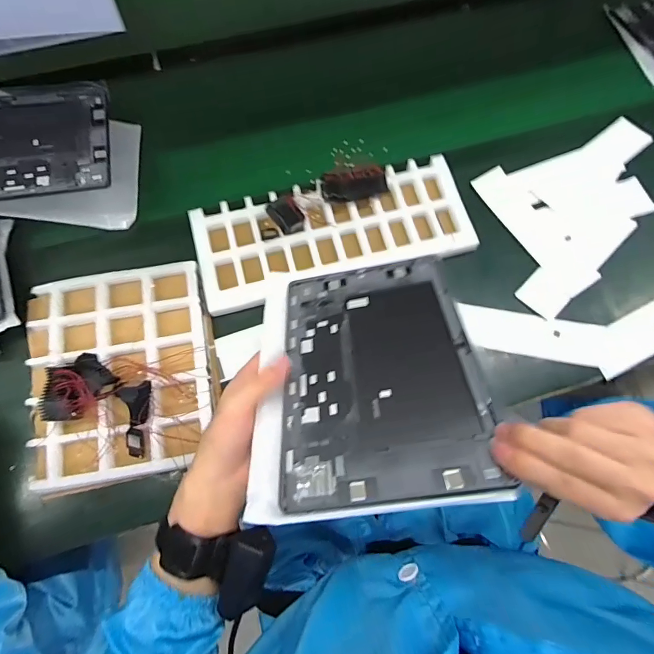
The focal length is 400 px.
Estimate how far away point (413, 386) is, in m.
0.36
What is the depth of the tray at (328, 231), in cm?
56.4
